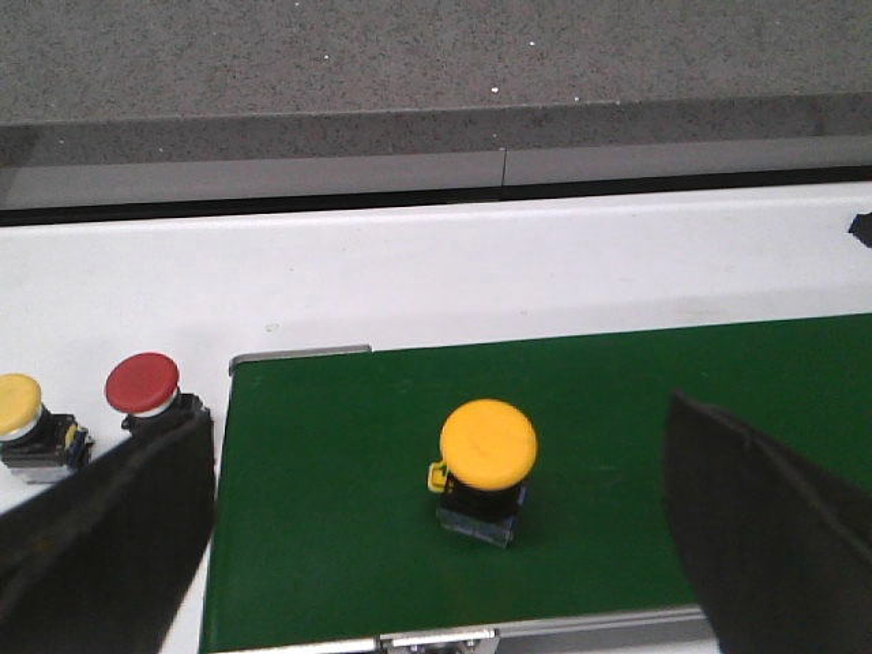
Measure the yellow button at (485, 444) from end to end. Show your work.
True span ≈ 3.8 cm
Edge pixels: (440, 444), (536, 444)
Span in the image = 536 - 440 = 96 px
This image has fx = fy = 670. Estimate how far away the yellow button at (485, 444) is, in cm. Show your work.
Distance = focal length × true span / span in the image = 670 × 3.8 / 96 = 26.5 cm
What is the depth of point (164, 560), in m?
0.09
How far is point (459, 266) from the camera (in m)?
0.51
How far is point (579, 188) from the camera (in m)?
0.56
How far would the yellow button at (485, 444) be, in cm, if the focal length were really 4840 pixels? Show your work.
Distance = focal length × true span / span in the image = 4840 × 3.8 / 96 = 191.6 cm
